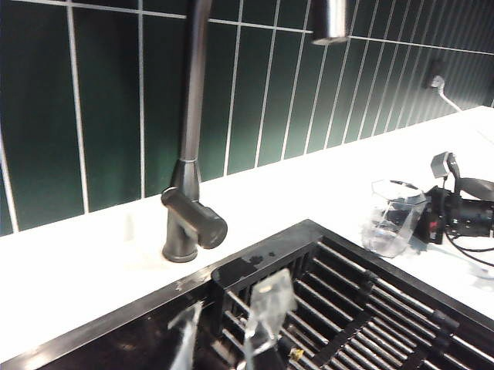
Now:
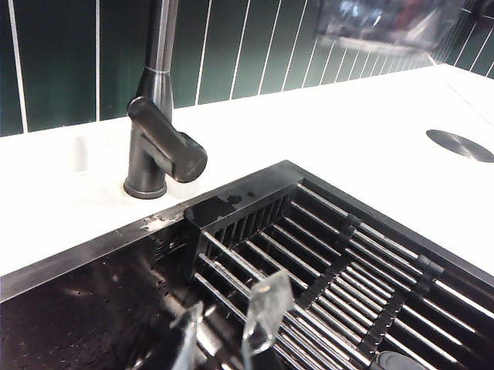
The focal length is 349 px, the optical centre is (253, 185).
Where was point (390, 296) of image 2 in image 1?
[412, 351]
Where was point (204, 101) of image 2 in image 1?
[232, 171]
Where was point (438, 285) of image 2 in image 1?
[456, 340]
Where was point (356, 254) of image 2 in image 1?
[377, 309]
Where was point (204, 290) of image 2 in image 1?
[232, 345]
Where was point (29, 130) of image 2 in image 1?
[89, 211]
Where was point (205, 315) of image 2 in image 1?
[234, 369]
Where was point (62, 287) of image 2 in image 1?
[110, 342]
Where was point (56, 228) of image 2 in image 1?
[108, 291]
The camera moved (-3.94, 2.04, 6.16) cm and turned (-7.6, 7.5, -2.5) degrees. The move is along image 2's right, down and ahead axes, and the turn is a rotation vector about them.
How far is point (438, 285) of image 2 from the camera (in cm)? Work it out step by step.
Same point in image 1: (456, 340)
Lens distortion: small
Corrected for the turn = (456, 340) rotated by (7.6, -7.5, 2.5) degrees = (386, 287)
Disparity in x = 386 − 438 = -52 px
Pixels from centre = 386 − 253 = 133 px
Depth = (focal length × move right − pixels from centre × move ahead) ÷ disparity = (349 × (-3.94) − 133 × 6.16) ÷ (-52) = (-1375.06 − 819.28) ÷ (-52) = -2194.34 ÷ (-52) = 42.2 cm
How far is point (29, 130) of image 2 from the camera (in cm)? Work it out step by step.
Same point in image 1: (89, 211)
Lens distortion: small
Corrected for the turn = (89, 211) rotated by (7.6, -7.5, 2.5) degrees = (29, 156)
Disparity in y = 156 − 130 = 26 px
Pixels from centre = 156 − 185 = -29 px
Depth = (focal length × move down − pixels from centre × move ahead) ÷ disparity = (349 × 2.04 − (-29) × 6.16) ÷ 26 = (711.96 − (-178.64)) ÷ 26 = 890.6 ÷ 26 = 34.3 cm
